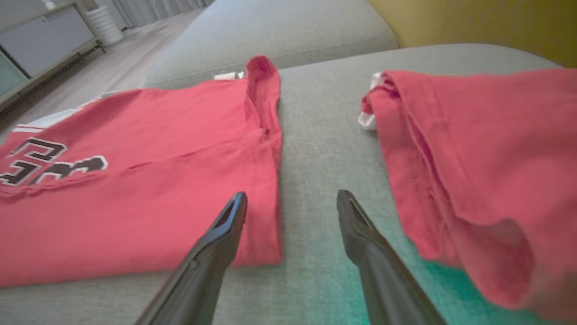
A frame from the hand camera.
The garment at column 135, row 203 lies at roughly 0.143 m from the camera.
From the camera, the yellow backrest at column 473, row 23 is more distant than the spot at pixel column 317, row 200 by 0.194 m.
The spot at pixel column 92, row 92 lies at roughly 1.515 m from the camera.
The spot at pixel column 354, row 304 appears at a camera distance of 0.094 m.
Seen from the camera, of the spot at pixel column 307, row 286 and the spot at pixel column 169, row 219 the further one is the spot at pixel column 169, row 219.
